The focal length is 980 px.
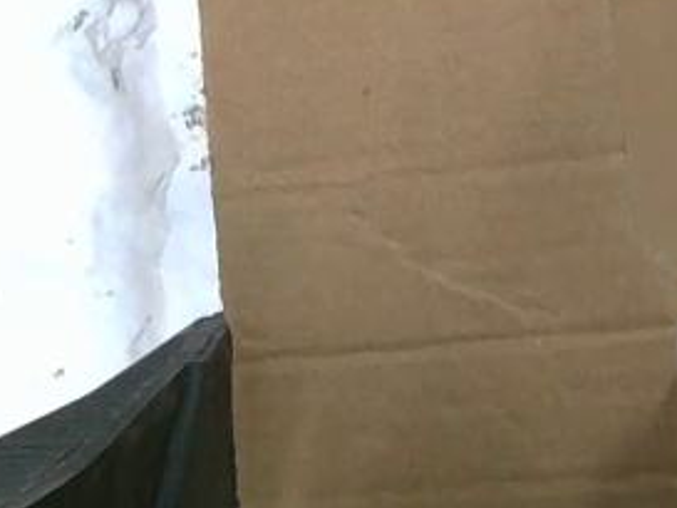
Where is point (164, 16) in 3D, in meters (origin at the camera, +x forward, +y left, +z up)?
(0.278, 0.047, 0.066)

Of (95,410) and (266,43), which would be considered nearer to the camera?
(95,410)

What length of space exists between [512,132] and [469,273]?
0.064 feet

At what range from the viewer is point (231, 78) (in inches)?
5.48

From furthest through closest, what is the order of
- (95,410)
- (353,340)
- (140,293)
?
(140,293)
(353,340)
(95,410)

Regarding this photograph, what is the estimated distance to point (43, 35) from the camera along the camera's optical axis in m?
0.283

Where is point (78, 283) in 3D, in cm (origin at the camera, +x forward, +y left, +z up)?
(27.7, 6.8, -0.8)

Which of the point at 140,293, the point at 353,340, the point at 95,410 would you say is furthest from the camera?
the point at 140,293

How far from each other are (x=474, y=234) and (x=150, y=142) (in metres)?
0.166

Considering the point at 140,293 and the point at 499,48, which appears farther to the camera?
the point at 140,293

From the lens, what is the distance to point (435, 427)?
129 millimetres

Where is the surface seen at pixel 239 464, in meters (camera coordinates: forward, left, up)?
(0.138, 0.013, -0.029)

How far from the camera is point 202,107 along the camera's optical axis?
274 millimetres

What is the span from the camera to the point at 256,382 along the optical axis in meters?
0.137

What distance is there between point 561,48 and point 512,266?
0.029 metres

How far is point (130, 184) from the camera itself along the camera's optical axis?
0.277 m

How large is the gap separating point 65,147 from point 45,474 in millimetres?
200

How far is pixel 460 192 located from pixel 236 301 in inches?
1.37

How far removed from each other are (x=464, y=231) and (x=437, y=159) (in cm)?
1.0

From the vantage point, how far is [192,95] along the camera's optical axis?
275mm

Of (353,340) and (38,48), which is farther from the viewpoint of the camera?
(38,48)

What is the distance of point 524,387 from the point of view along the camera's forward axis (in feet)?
0.412

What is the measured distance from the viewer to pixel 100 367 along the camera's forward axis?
275mm
